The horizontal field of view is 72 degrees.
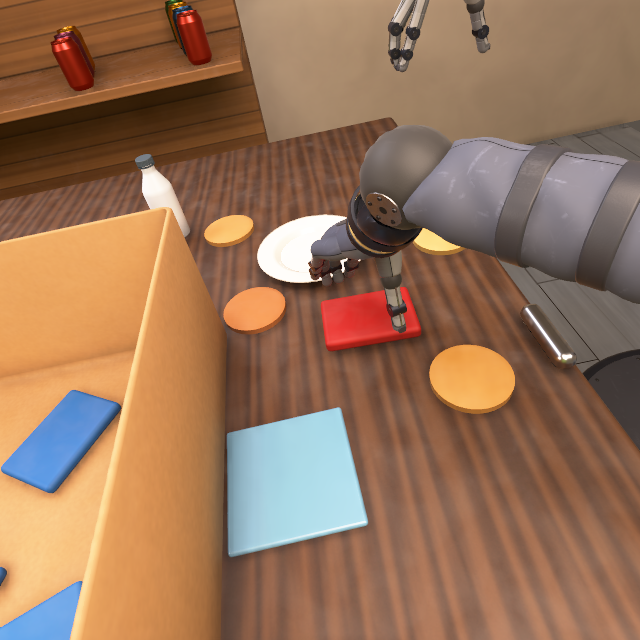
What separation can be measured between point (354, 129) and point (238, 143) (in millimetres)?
656

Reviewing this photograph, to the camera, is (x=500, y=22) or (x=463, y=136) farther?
(x=463, y=136)

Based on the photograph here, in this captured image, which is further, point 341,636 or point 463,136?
point 463,136

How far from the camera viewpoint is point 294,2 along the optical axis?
70.78 inches

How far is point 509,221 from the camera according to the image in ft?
0.819

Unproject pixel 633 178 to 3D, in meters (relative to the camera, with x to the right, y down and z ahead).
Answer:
(0.155, -0.070, 0.219)

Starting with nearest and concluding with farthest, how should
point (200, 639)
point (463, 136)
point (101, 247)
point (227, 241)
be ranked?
point (200, 639), point (101, 247), point (227, 241), point (463, 136)

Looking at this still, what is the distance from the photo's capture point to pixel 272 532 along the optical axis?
40.2 centimetres

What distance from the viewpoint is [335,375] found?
0.529 metres

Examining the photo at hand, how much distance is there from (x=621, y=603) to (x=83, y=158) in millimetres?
1758

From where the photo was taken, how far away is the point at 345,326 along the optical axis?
55.9 centimetres

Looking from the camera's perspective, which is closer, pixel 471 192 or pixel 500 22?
pixel 471 192

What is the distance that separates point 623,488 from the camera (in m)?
0.389

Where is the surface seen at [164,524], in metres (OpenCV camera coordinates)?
(-0.104, 0.137, 0.295)

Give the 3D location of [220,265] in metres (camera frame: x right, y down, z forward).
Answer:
(-0.165, -0.090, 0.730)

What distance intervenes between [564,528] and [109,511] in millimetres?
356

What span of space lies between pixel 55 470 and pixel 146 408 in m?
0.253

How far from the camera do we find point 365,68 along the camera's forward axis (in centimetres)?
200.0

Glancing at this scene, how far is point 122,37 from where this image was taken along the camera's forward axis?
4.281ft

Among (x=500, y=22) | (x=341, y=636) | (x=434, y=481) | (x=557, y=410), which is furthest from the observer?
(x=500, y=22)

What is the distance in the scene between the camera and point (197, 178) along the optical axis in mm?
987

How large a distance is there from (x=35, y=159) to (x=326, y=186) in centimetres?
120.2

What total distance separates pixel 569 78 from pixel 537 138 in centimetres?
29.3
